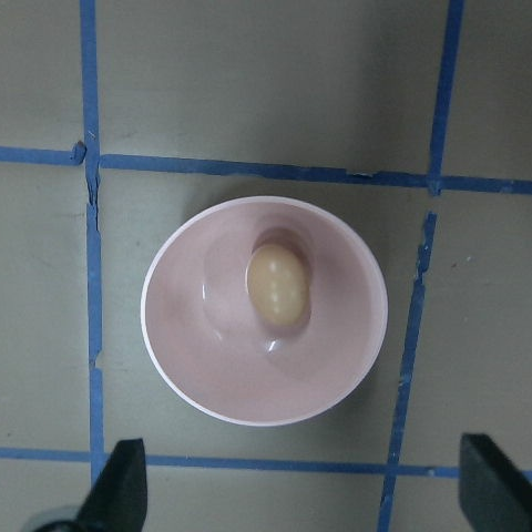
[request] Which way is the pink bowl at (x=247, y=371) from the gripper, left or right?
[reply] Left!
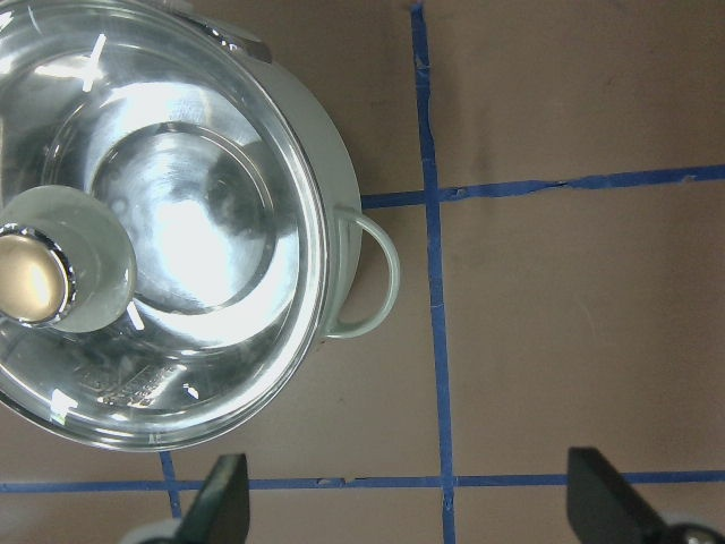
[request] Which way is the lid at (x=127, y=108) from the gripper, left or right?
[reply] Left!
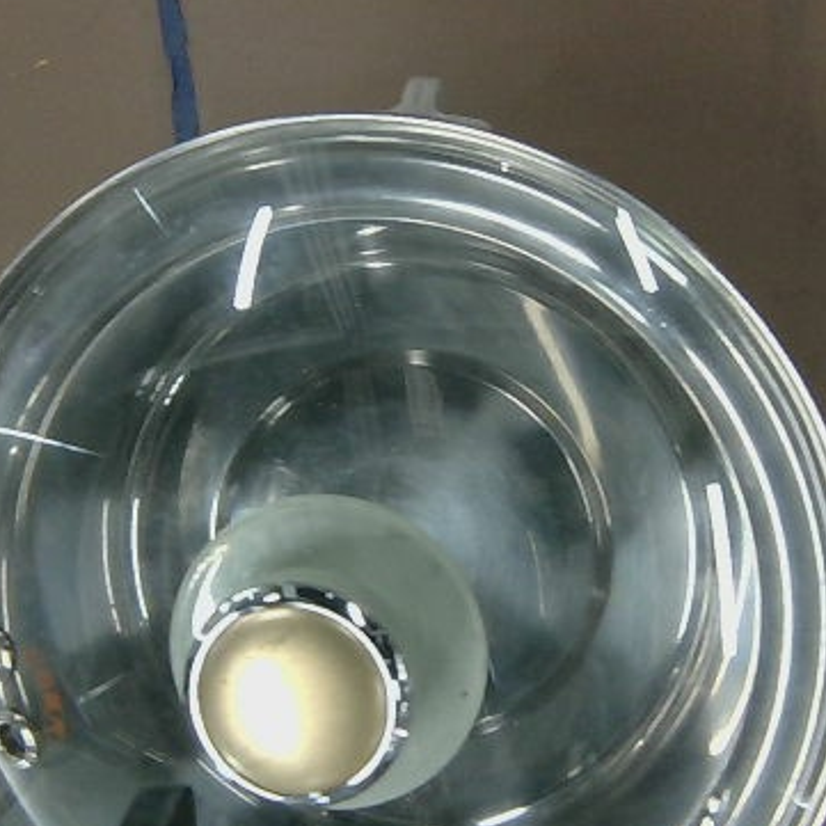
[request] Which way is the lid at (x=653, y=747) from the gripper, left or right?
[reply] Right!
